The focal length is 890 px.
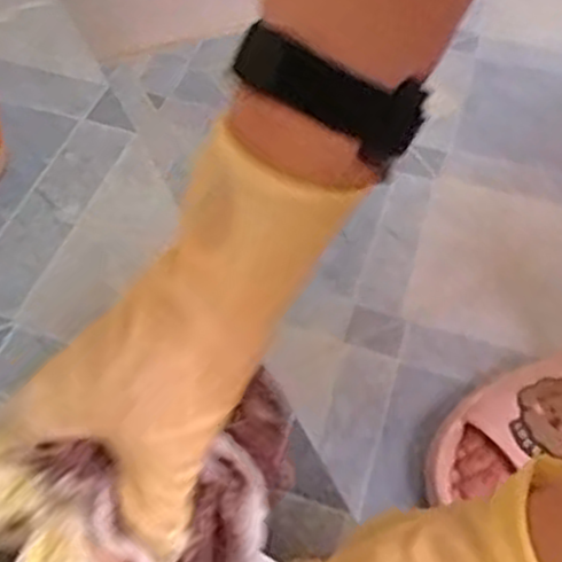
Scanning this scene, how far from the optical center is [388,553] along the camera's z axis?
342 millimetres

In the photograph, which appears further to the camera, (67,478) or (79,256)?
(79,256)

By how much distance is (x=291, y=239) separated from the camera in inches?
12.43

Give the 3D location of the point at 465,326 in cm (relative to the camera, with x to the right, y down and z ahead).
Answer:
(15.2, 3.5, 75.5)

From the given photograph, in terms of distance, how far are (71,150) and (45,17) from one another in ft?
0.508

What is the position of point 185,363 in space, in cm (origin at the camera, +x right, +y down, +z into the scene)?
(-3.5, 2.9, 33.2)

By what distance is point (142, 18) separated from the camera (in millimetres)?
889

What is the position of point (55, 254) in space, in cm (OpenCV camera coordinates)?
(-14.2, -1.8, 55.9)

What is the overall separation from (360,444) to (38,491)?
34.9cm

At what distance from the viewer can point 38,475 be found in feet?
1.240

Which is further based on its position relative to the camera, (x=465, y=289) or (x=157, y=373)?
(x=465, y=289)

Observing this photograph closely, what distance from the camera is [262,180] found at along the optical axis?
31.1 centimetres

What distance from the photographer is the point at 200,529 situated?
37.0 centimetres

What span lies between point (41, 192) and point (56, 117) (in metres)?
0.077

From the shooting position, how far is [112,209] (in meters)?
0.582

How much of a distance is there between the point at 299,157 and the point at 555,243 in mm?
560

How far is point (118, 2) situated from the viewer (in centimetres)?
85.7

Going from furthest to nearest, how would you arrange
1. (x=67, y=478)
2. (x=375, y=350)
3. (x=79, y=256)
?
(x=375, y=350), (x=79, y=256), (x=67, y=478)

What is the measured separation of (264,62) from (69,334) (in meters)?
0.261

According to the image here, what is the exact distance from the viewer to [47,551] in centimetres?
35.9

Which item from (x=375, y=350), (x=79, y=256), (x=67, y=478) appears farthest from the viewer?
(x=375, y=350)

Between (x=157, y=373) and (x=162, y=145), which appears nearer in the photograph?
(x=157, y=373)

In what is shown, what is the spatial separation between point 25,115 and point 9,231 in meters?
0.117
